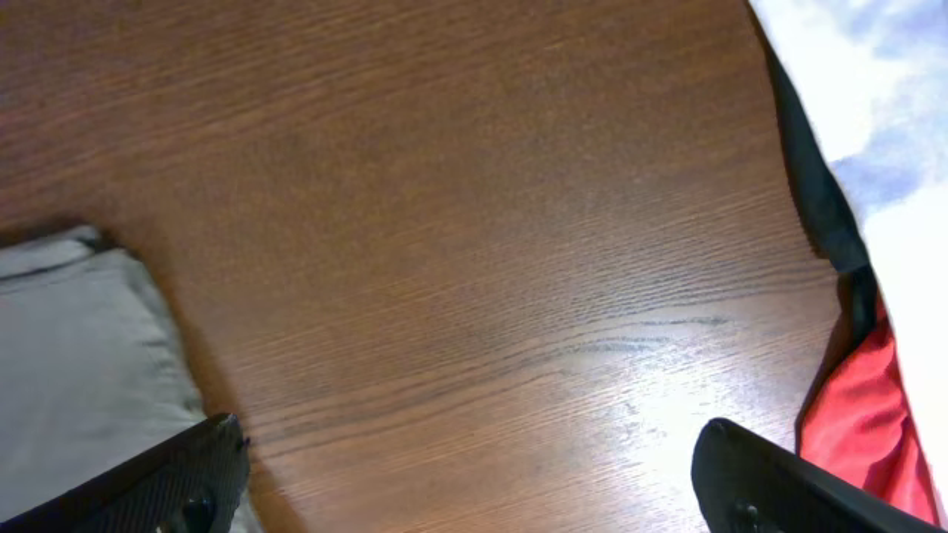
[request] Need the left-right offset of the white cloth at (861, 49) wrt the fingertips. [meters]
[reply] right: 0.182
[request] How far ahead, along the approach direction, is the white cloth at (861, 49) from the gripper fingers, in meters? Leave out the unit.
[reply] 0.174
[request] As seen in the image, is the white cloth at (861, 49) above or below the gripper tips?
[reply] above
